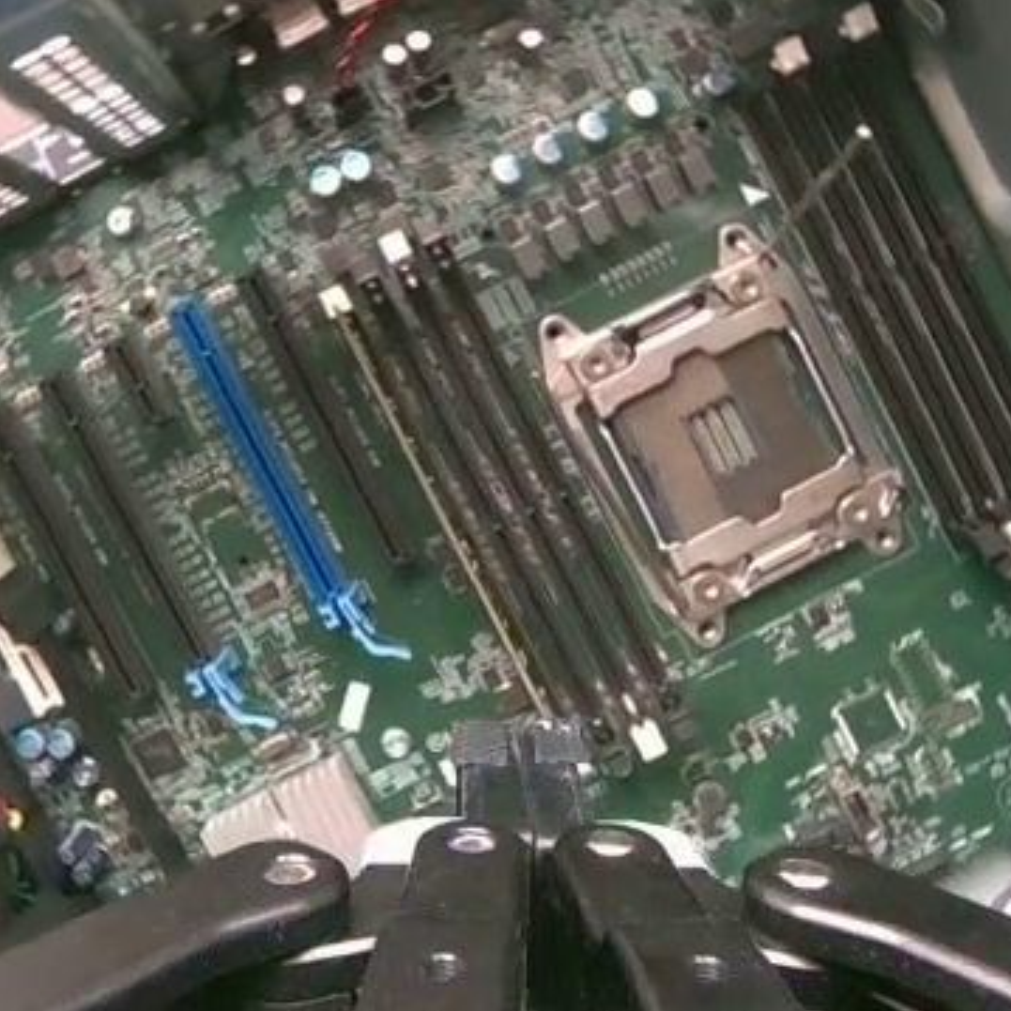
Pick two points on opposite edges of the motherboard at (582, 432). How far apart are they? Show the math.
True span ≈ 30.6 cm
Edge pixels: (2, 719), (981, 235)
Span in the image = √((981 − 2)² + (719 − 235)²) = 1092 px
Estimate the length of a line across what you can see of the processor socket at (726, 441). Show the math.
True span ≈ 8.3 cm
Edge pixels: (656, 303), (793, 572)
Span in the image = √((793 − 656)² + (572 − 303)²) = 302 px
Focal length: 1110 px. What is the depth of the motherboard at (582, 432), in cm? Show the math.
Depth = focal length × true span ÷ span in the image = 1110 × 30.6 ÷ 1092 = 31.1 cm
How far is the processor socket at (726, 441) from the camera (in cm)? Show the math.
Depth = focal length × true span ÷ span in the image = 1110 × 8.3 ÷ 302 = 30.5 cm
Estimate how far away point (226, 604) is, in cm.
31.3
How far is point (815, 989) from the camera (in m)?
0.095
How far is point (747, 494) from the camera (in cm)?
30.8
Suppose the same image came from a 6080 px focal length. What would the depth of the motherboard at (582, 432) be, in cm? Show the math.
Depth = focal length × true span ÷ span in the image = 6080 × 30.6 ÷ 1092 = 170.4 cm
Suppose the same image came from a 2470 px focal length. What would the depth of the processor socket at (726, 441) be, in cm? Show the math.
Depth = focal length × true span ÷ span in the image = 2470 × 8.3 ÷ 302 = 67.9 cm
